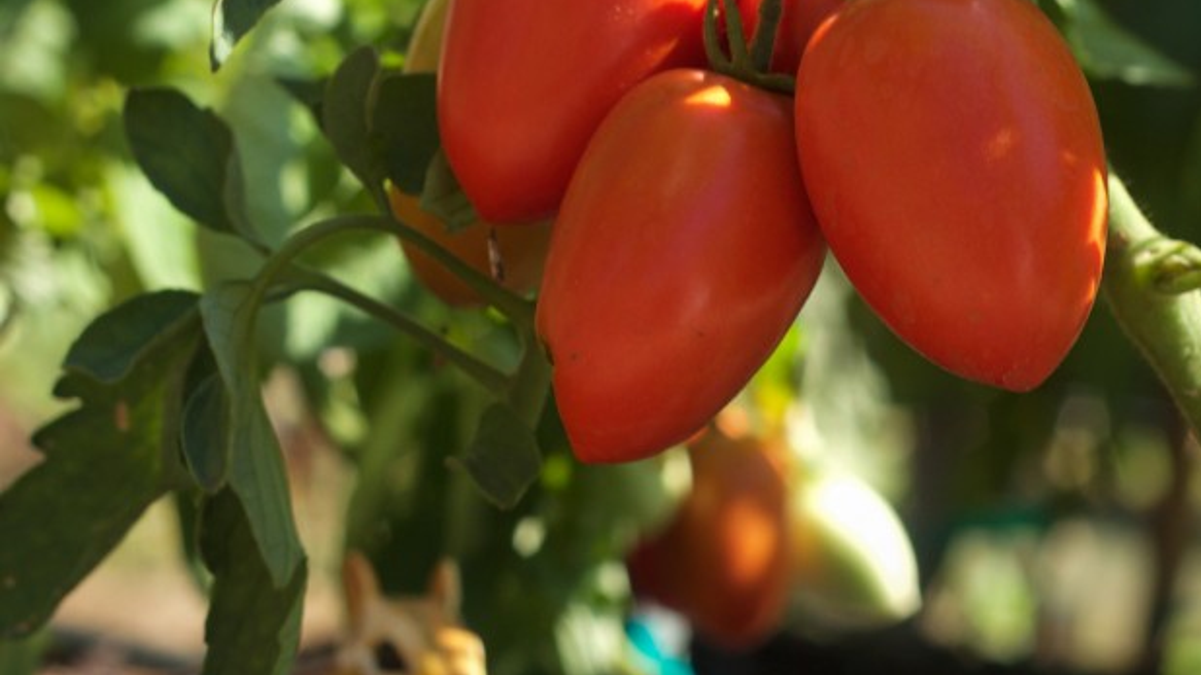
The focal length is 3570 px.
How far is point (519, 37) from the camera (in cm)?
65.8
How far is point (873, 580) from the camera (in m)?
1.087
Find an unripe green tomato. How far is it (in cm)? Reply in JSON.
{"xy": [848, 559], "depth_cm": 108.4}
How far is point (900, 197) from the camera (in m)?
0.615
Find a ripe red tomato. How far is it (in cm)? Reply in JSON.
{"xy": [959, 168], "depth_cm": 61.3}
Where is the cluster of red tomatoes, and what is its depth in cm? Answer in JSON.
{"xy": [871, 69], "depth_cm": 61.8}
